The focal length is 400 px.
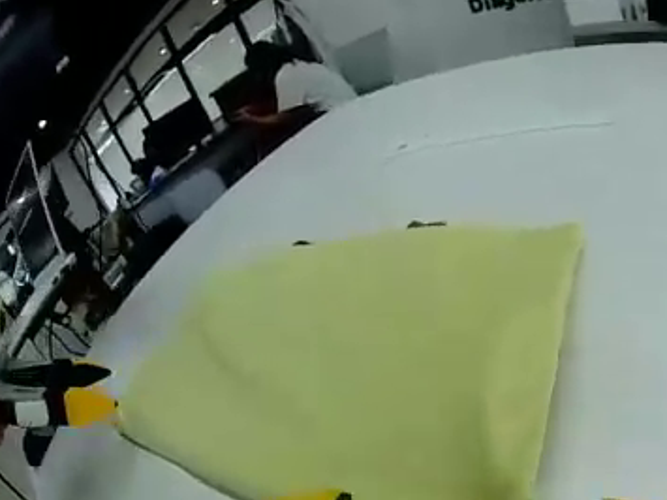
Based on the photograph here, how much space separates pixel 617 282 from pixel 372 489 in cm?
12.7

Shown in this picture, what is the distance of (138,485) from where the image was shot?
0.211 metres

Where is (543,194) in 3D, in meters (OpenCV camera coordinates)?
(0.111, -0.034, 0.192)

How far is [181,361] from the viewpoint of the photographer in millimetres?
272

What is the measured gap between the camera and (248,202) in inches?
17.35

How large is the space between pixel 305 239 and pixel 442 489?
0.209 metres

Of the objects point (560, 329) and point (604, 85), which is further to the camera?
point (604, 85)

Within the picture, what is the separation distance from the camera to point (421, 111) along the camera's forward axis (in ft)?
1.245

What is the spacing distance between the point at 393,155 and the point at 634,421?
0.276 meters

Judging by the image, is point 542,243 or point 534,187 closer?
point 542,243

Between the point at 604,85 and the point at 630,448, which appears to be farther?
the point at 604,85

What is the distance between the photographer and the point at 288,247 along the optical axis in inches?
11.73

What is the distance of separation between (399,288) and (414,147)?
16.5 cm

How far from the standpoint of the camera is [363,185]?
0.309 meters

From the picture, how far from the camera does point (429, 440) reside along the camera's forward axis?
12.6 centimetres

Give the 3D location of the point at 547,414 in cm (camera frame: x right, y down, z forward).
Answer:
(6.8, 5.3, 10.6)

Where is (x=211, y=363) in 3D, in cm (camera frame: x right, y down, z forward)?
(-8.3, 6.9, 24.5)

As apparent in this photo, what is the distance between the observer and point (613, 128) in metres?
0.207

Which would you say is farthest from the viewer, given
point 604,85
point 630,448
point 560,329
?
point 604,85

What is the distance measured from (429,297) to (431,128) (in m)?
0.204

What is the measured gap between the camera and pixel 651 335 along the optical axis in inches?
4.11

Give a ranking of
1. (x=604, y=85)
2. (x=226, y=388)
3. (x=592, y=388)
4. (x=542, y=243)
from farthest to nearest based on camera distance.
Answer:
(x=604, y=85) → (x=226, y=388) → (x=542, y=243) → (x=592, y=388)

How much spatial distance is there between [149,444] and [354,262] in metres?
0.186
